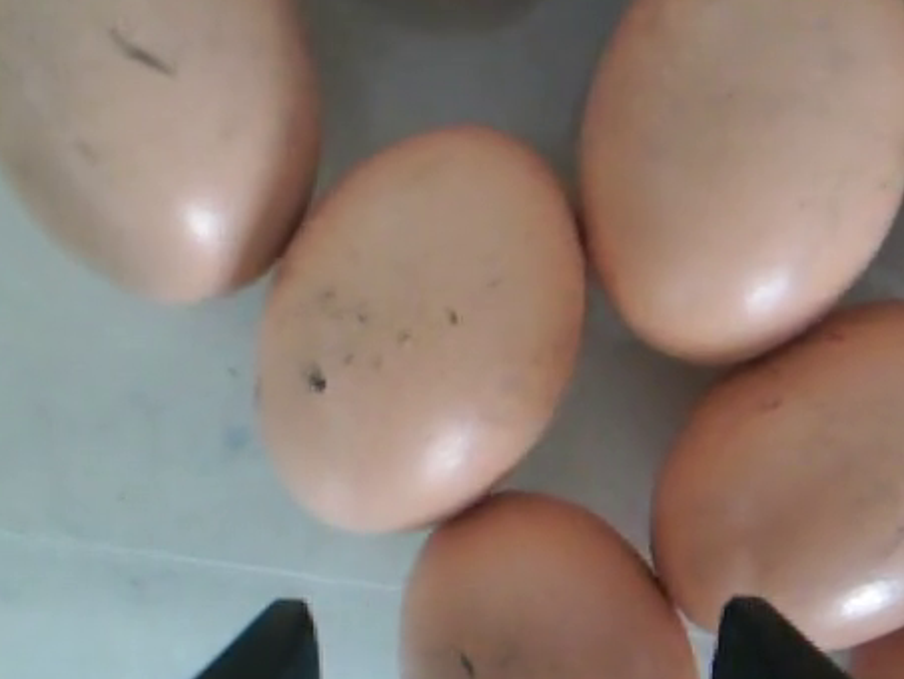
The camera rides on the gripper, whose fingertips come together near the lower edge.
### Distance, please: fingertips to the brown egg @ column 549, row 670.
0.9 centimetres

